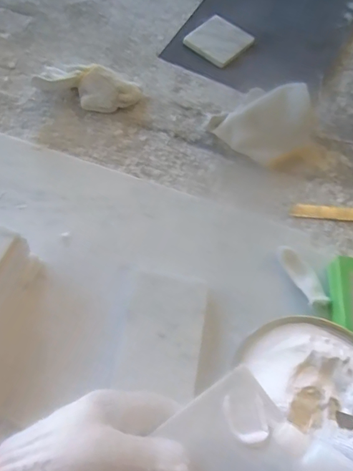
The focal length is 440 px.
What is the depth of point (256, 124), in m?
0.521
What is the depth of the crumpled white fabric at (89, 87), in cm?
58.7
